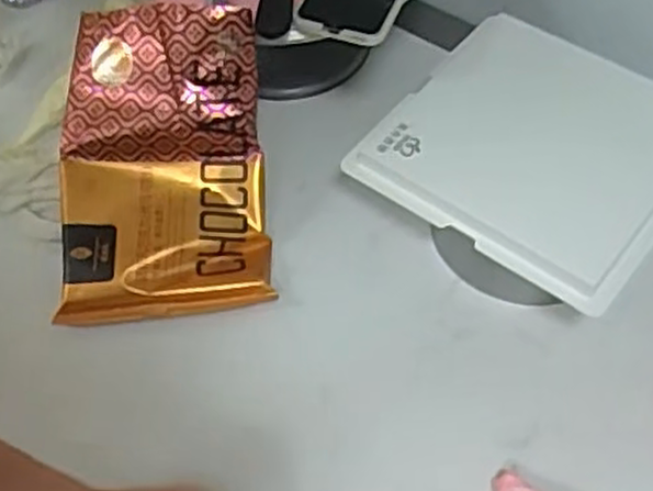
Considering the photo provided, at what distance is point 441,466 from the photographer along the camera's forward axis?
2.008 ft

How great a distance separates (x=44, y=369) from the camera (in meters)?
0.660

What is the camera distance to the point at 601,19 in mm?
835

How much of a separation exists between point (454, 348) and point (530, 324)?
66 mm

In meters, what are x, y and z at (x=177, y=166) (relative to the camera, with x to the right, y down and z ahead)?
(-0.129, -0.068, 0.704)

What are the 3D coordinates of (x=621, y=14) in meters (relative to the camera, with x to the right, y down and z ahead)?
(0.285, -0.223, 0.816)

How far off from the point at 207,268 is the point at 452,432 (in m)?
0.243

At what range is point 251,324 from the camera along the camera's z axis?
2.240 feet

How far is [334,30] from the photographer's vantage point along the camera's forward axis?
66.4 centimetres

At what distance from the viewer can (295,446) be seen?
622 mm

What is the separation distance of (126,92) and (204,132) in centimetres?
7.6

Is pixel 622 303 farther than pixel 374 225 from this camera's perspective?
No

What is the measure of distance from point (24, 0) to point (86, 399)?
525mm

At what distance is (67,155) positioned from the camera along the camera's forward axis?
0.705 meters

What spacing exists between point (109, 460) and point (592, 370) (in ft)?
1.247

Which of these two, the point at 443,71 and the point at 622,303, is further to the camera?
the point at 443,71

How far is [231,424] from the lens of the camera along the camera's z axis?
2.078 feet

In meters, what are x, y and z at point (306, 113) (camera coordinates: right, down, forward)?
(-0.021, -0.133, 0.835)

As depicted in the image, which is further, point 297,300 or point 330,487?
point 297,300

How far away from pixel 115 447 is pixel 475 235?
1.061ft

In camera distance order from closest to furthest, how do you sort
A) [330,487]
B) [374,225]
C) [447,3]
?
[330,487]
[374,225]
[447,3]

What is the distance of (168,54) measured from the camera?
68.2 centimetres

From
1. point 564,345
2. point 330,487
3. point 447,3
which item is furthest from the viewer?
point 447,3
